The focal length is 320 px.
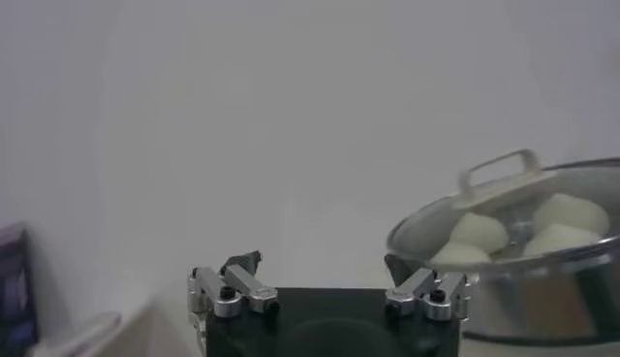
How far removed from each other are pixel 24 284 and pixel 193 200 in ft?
1.244

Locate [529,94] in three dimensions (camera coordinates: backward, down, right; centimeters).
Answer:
(-66.4, -17.9, 45.9)

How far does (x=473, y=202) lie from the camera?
1.539 feet

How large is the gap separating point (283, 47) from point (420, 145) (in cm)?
35.9

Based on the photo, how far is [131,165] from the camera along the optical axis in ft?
2.229

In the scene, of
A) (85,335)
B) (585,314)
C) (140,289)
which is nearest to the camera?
(585,314)

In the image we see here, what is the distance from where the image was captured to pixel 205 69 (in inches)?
26.51

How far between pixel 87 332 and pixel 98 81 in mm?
493

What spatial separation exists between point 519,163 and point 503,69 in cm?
20.1

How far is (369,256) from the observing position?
69.1 cm

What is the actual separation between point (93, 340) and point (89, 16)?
0.632 metres

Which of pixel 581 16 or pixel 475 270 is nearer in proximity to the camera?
pixel 475 270

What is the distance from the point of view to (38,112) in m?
0.675

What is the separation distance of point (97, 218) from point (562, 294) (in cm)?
78.7

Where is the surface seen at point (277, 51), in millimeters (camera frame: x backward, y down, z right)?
(-673, -270, -72)

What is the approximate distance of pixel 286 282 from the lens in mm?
690

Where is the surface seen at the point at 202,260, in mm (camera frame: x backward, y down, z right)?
(-687, 174, -235)

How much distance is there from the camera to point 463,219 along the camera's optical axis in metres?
0.456

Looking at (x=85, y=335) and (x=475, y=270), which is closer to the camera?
(x=475, y=270)

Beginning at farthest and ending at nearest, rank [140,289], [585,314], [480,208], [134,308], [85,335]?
[140,289], [134,308], [85,335], [480,208], [585,314]

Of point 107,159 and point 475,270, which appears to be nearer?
point 475,270

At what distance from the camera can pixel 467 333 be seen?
0.949 feet

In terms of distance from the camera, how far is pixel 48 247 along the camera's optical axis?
2.236 feet
